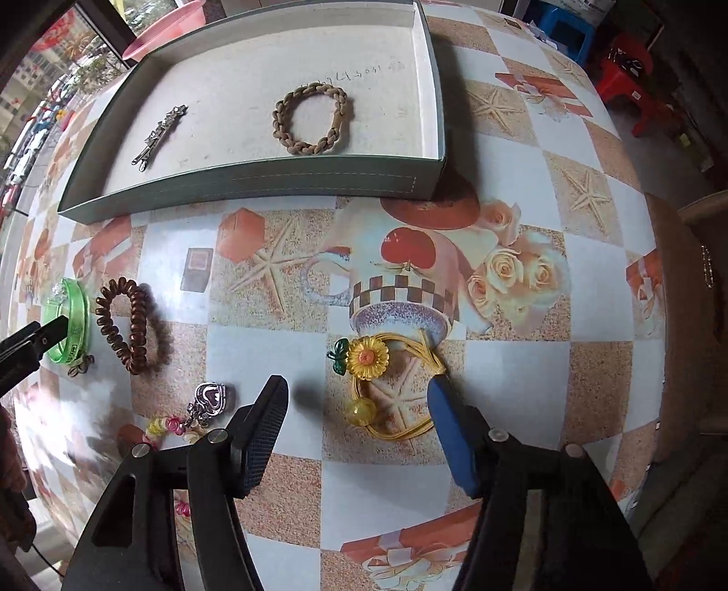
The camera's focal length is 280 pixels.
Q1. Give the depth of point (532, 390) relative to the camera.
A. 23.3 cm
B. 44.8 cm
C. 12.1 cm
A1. C

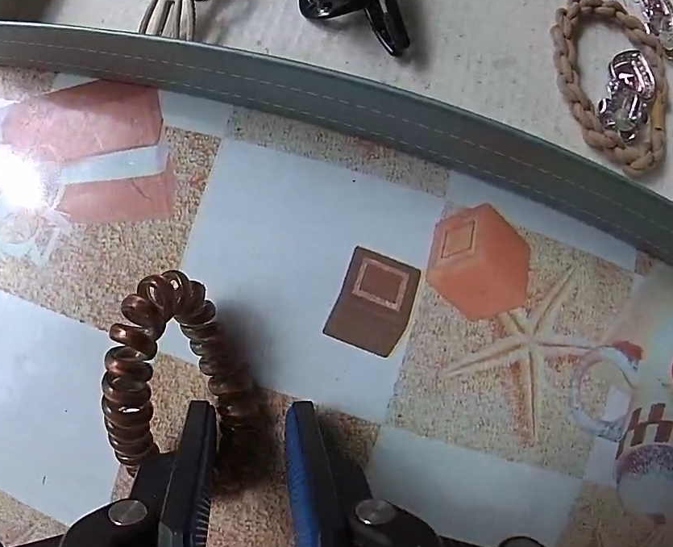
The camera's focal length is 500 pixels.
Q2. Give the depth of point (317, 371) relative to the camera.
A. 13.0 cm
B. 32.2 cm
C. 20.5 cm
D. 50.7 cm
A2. A

